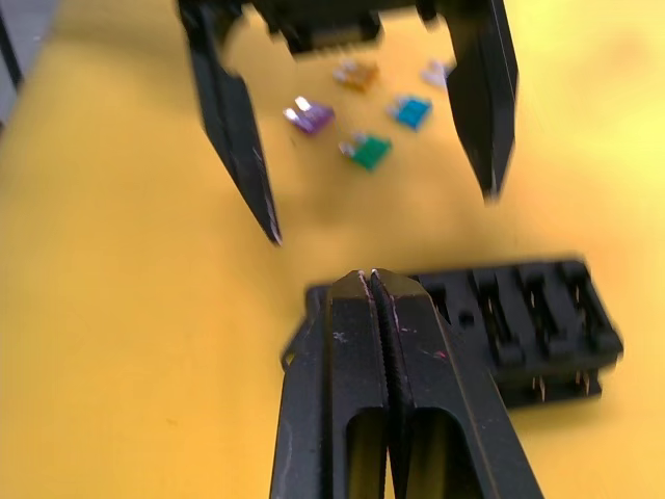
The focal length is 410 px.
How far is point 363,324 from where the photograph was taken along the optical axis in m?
0.070

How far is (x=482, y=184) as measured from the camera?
14.0 cm

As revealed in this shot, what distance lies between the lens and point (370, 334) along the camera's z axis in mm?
69

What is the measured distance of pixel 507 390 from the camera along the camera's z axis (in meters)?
0.125

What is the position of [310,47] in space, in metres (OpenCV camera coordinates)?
(-0.009, -0.070, 0.140)

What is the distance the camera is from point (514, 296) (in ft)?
0.429

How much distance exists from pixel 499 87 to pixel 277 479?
0.416 feet

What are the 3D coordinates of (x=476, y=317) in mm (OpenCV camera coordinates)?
(44, 22, 127)

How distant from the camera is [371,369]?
62 millimetres

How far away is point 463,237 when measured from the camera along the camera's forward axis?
162mm

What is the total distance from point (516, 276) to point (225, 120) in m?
0.106

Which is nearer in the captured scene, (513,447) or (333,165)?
(513,447)

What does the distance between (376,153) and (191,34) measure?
98mm

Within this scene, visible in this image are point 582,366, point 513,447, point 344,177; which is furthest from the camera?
point 344,177

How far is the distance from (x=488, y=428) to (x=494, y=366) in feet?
0.223

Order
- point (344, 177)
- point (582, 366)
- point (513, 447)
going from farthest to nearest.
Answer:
point (344, 177) → point (582, 366) → point (513, 447)

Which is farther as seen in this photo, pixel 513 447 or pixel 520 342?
pixel 520 342

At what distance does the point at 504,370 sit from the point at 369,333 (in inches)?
2.79

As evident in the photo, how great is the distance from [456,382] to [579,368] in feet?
0.283

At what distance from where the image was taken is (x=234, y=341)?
14.0 centimetres

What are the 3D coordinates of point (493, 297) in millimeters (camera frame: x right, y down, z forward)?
(52, 16, 132)

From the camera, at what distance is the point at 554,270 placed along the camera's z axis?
136mm
